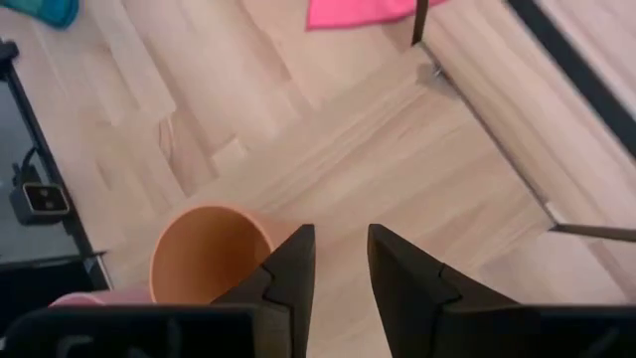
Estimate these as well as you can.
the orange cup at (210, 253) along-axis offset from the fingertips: 0.118 m
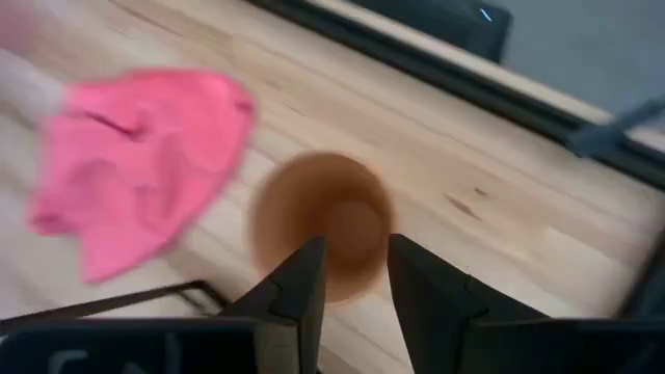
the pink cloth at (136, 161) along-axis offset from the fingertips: 0.226 m
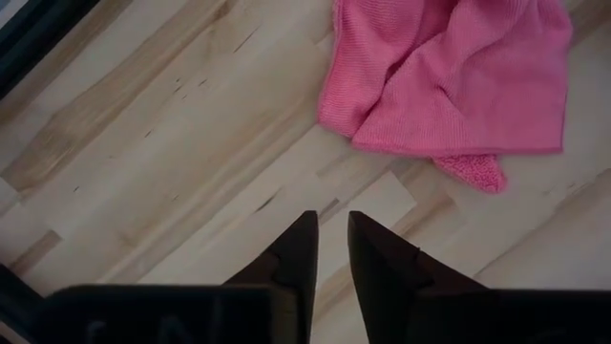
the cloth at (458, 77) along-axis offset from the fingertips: 0.145 m
